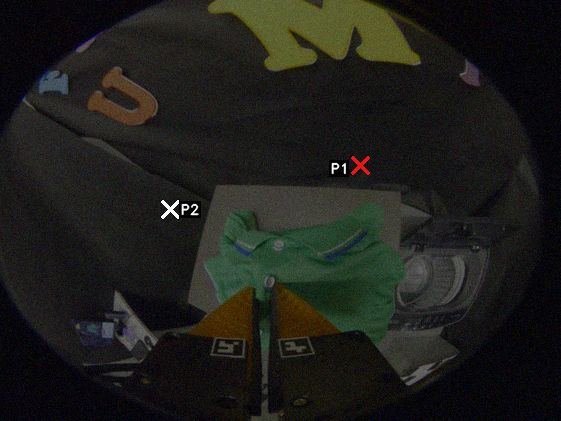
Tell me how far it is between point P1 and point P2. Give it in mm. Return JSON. {"answer_mm": 1057}
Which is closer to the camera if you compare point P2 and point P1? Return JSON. {"answer": "point P1"}
